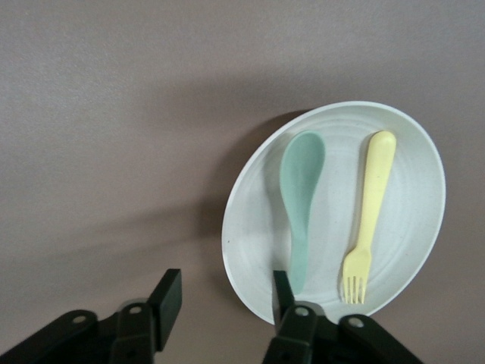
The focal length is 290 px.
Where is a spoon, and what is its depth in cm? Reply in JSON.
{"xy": [304, 155], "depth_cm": 21.9}
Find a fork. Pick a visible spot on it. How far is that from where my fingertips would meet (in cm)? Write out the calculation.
Where the fingertips would meet: pixel (226, 296), depth ≈ 16.4 cm
Fork: pixel (381, 149), depth ≈ 24.0 cm
Ahead = object depth − fingertip depth = 24.0 − 16.4 = 7.6 cm
Right of the fingertips ≈ 12.2 cm
Down from the fingertips ≈ -9.1 cm
Total distance = √(ahead² + right² + down²) = √(7.6² + 12.2² + (-9.1)²) = 17.0 cm
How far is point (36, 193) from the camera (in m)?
0.197
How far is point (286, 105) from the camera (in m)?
0.224
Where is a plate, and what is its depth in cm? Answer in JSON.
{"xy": [256, 239], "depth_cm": 24.6}
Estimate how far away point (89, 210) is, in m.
0.208
